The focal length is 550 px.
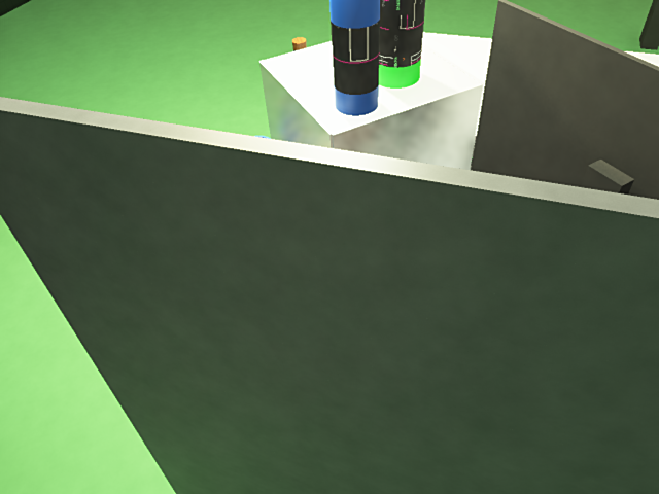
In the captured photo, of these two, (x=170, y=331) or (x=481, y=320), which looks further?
(x=170, y=331)

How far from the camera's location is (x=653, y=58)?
60.27 inches

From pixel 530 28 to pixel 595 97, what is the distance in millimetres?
140

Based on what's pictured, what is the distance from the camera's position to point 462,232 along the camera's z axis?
1.390 feet

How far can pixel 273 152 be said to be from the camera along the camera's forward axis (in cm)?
43.5

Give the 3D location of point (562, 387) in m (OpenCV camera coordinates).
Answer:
(0.218, 0.131, 0.515)

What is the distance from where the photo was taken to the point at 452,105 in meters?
0.980

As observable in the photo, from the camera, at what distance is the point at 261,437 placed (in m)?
0.835

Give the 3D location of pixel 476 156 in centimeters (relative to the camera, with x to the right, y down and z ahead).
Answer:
(26.8, -16.5, 100.6)

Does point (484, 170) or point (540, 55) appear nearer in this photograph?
point (540, 55)

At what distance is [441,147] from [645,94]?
40.2cm

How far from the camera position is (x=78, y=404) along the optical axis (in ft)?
5.549

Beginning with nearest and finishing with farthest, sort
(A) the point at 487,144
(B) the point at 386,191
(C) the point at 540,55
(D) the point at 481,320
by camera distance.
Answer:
(B) the point at 386,191 → (D) the point at 481,320 → (C) the point at 540,55 → (A) the point at 487,144

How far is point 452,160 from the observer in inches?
42.23

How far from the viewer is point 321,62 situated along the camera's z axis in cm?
107.3

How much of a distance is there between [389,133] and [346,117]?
82 millimetres

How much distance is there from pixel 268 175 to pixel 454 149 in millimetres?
685

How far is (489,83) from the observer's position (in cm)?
90.1

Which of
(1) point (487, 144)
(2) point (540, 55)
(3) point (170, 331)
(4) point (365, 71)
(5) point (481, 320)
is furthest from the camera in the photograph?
(1) point (487, 144)

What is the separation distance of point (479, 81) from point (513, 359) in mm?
632

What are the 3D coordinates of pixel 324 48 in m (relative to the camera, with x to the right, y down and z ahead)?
(-0.009, -0.400, 1.113)

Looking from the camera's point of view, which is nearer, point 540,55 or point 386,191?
point 386,191

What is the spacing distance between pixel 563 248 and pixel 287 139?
2.556ft
